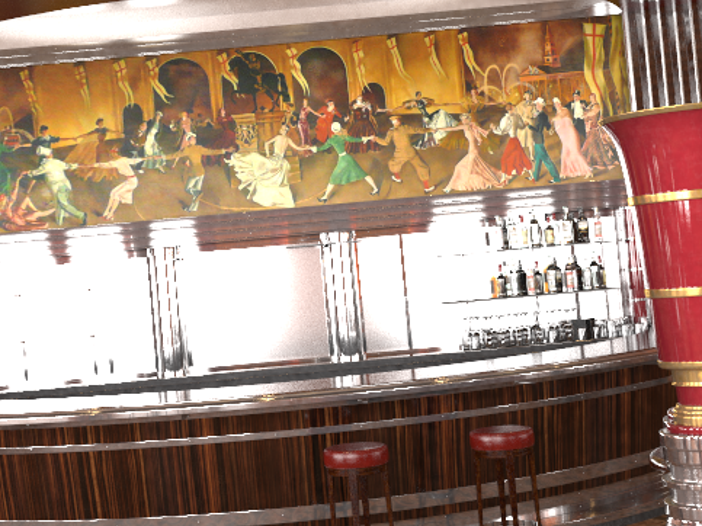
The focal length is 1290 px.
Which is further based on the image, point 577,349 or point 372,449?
point 577,349

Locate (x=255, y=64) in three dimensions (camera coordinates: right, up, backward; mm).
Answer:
(-772, 1596, -10310)

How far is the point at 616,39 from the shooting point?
34.7 feet

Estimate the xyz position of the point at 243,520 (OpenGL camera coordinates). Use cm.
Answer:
(-62, -148, -738)

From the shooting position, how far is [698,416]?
124 inches

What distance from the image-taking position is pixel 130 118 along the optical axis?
10.2 meters

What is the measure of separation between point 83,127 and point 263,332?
2208mm

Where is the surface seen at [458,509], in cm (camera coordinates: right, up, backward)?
(62, -144, -765)

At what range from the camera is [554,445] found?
7926mm

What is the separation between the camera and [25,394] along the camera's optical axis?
9.87 m

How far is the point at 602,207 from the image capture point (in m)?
10.5

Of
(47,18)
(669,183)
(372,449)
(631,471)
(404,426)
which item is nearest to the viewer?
(669,183)

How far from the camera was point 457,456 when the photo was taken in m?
7.62

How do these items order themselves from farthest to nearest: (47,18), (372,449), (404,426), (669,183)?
(47,18) > (404,426) > (372,449) > (669,183)

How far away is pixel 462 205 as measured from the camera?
10413 millimetres

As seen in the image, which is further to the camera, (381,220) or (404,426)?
(381,220)

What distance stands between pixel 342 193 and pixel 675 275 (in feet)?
24.0

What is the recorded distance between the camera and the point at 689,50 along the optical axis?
1036 cm

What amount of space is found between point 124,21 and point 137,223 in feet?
5.26

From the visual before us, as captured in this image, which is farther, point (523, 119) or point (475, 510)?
point (523, 119)

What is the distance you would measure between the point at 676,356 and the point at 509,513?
485 cm

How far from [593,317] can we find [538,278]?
61 centimetres

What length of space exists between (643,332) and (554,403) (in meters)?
2.05
